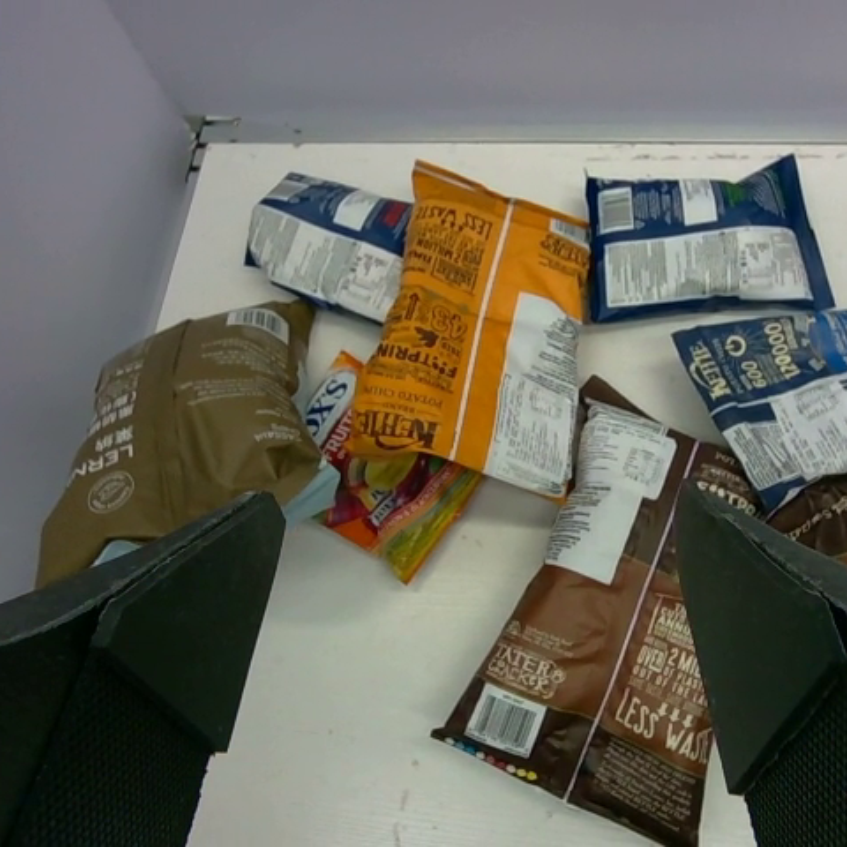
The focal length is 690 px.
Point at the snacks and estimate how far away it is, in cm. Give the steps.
Position in the image: (480, 337)
Edge pixels: (393, 308), (575, 349)
Span in the image = sqrt((575 - 393)**2 + (349 - 308)**2) = 187 px
Actual span ~ 13.3 cm
Depth = focal length * actual span / span in the image = 690 * 13.3 / 187 = 49.1 cm
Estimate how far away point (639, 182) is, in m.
0.564
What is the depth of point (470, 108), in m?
0.650
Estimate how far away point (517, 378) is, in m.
0.470
